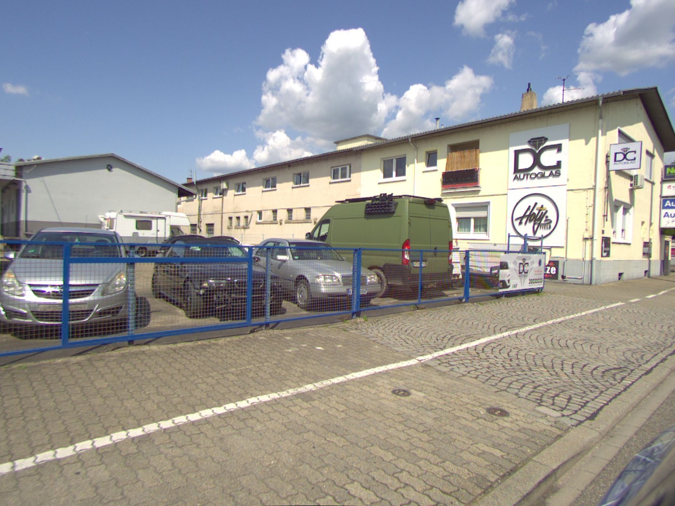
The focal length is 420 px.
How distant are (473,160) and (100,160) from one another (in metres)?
26.0

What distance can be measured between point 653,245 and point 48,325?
27.0 meters

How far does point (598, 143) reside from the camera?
17.4m

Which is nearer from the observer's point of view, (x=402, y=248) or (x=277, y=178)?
(x=402, y=248)

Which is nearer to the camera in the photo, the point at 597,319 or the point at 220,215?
the point at 597,319

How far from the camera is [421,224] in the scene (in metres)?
10.6

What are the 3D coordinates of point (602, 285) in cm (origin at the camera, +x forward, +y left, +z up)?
(1658, -1004, -119)

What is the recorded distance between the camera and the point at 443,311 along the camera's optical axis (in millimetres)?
8962

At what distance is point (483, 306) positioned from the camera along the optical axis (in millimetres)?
9928

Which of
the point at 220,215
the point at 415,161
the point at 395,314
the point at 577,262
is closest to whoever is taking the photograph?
the point at 395,314

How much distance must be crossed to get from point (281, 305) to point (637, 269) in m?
20.1

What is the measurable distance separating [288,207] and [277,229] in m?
2.12

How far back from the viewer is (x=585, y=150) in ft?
58.3

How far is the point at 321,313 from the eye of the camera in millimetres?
7457

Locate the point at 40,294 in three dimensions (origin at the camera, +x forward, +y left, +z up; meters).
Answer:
(5.09, 3.77, -0.51)

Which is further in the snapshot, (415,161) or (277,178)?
(277,178)

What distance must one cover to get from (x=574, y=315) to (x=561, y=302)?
2.14 meters

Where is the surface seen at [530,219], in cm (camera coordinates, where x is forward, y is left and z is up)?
(1928, -862, 143)

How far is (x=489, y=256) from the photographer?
15.1 m

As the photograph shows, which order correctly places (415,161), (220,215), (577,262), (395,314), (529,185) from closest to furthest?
(395,314), (577,262), (529,185), (415,161), (220,215)

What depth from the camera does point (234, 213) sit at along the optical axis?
38110 millimetres

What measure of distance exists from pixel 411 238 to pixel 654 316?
547 cm

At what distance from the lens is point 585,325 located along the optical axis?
8.12 m
